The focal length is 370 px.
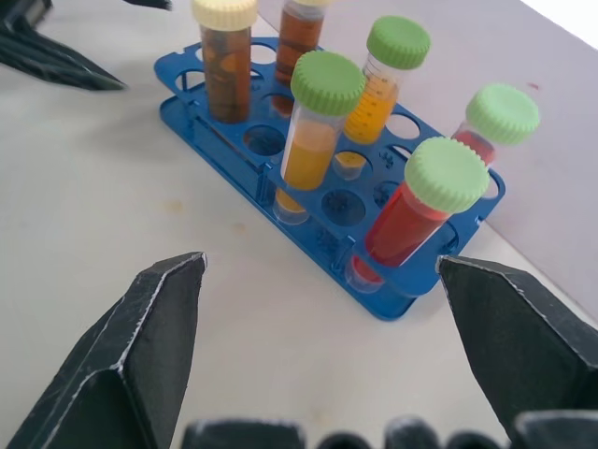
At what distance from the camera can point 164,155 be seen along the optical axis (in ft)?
0.91

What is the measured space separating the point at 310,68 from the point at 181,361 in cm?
14.4

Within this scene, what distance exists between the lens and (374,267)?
214 millimetres

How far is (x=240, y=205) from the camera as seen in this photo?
0.27m

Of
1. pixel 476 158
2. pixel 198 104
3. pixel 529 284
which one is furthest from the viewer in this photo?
pixel 198 104

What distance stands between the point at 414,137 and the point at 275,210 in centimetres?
12.7

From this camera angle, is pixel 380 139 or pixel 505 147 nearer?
pixel 505 147

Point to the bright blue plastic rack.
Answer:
(238, 154)

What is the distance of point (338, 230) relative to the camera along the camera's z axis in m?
0.22

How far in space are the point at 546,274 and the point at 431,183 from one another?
208 mm

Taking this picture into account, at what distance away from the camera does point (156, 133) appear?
11.21 inches

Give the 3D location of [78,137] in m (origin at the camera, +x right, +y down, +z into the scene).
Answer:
(-0.157, -0.063, 0.265)

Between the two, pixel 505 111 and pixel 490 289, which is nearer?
pixel 490 289

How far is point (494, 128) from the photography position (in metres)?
0.18

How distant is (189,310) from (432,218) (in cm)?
12.4

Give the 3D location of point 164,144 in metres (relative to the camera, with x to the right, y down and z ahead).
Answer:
(-0.099, -0.061, 0.282)

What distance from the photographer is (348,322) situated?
0.786 ft

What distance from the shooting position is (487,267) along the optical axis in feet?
0.27
